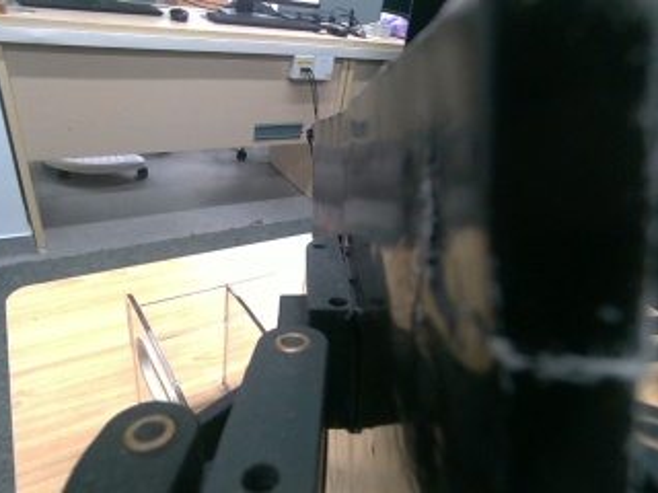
<question>Between the magazine at 529,255 and the spot at 387,288, how much farther out is the latter? Use millimeters. Number only.</question>
<answer>37</answer>
<question>What distance separates the spot at 256,372 from the camera? Use millimeters. Number only.</question>
<answer>68</answer>
<question>depth of the spot at 225,128
Use millimeters. Number only.</question>
<answer>1646</answer>
<question>Determine whether the spot at 391,282 is positioned at a distance of less than 40 mm from the camera. Yes or no?</question>
<answer>No.</answer>
<question>Quick one: the spot at 44,418 nearer the lens than the spot at 105,72? Yes or no?</question>
<answer>Yes.</answer>
